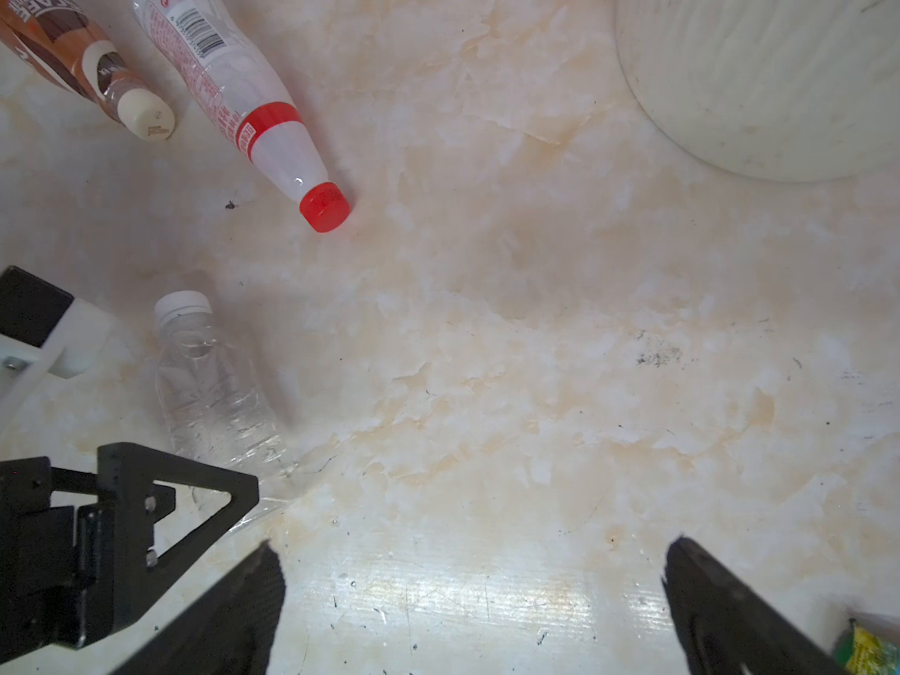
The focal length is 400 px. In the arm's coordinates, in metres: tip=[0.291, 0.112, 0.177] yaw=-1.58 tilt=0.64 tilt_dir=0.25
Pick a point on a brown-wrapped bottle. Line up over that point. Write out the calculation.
Brown-wrapped bottle: at (77, 66)
Where the gripper would land: (515, 459)
Offset right in the image ≈ -0.312 m
Offset up in the image ≈ 0.264 m
Image right, in the arm's axes = (cos(yaw), sin(yaw)) = (cos(-1.58), sin(-1.58)) = (-0.009, -1.000)
Image up, in the arm's axes = (-sin(yaw), cos(yaw)) = (1.000, -0.009)
Move = offset right × image right + offset up × image up = -0.312 × (-0.009, -1.000) + 0.264 × (1.000, -0.009) = (0.267, 0.310) m
New position = tip + move = (0.291, 0.112) + (0.267, 0.310) = (0.558, 0.422) m
Length of the move = √(0.267² + 0.310²) = 0.409 m
Lined up already (within 0.02 m)? 0.409 ≥ 0.02, so no
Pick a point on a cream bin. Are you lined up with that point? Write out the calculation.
Cream bin: at (811, 92)
Where the gripper would land: (515, 459)
Offset right in the image ≈ 0.139 m
Offset up in the image ≈ 0.160 m
Image right, in the arm's axes = (cos(yaw), sin(yaw)) = (cos(-1.58), sin(-1.58)) = (-0.009, -1.000)
Image up, in the arm's axes = (-sin(yaw), cos(yaw)) = (1.000, -0.009)
Move = offset right × image right + offset up × image up = 0.139 × (-0.009, -1.000) + 0.160 × (1.000, -0.009) = (0.159, -0.140) m
New position = tip + move = (0.291, 0.112) + (0.159, -0.140) = (0.450, -0.028) m
Length of the move = √(0.159² + (-0.140)²) = 0.212 m
Lined up (within 0.02 m)? 0.212 ≥ 0.02, so no
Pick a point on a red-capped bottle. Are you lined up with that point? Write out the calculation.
Red-capped bottle: at (248, 104)
Where the gripper would land: (515, 459)
Offset right in the image ≈ -0.166 m
Offset up in the image ≈ 0.214 m
Image right, in the arm's axes = (cos(yaw), sin(yaw)) = (cos(-1.58), sin(-1.58)) = (-0.009, -1.000)
Image up, in the arm's axes = (-sin(yaw), cos(yaw)) = (1.000, -0.009)
Move = offset right × image right + offset up × image up = -0.166 × (-0.009, -1.000) + 0.214 × (1.000, -0.009) = (0.215, 0.164) m
New position = tip + move = (0.291, 0.112) + (0.215, 0.164) = (0.506, 0.276) m
Length of the move = √(0.215² + 0.164²) = 0.270 m
Lined up (within 0.02 m)? 0.270 ≥ 0.02, so no
